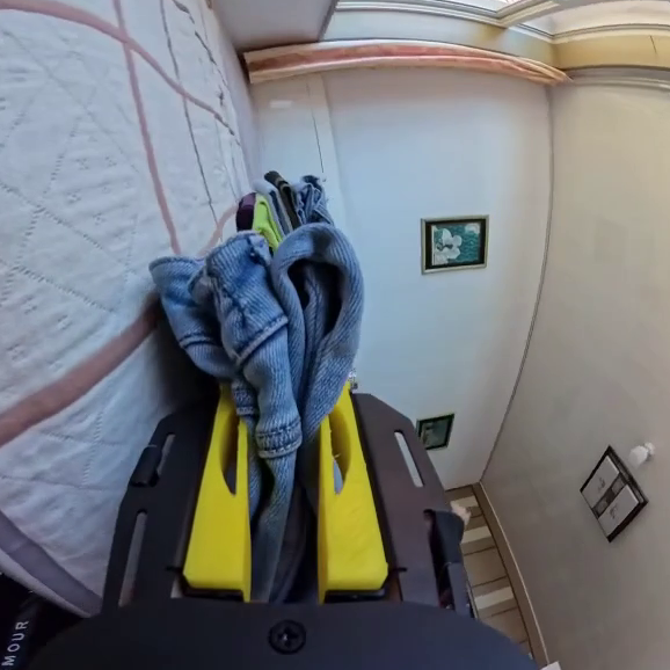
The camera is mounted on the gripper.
Question: Give the depth of pixel (278,114) relative to the camera.
Answer: about 220 cm

Question: Tell me how far into the scene pixel (370,342) sits, measured from the camera.
Answer: about 326 cm

Question: Which is at a greater distance from the camera, pixel (123,261) or pixel (451,454)?
Answer: pixel (451,454)

Question: Pixel (151,362) vs pixel (478,479), which is nearer the lens?
Answer: pixel (151,362)

Question: How far is pixel (381,350) from where the picture was taken?
Answer: about 334 cm

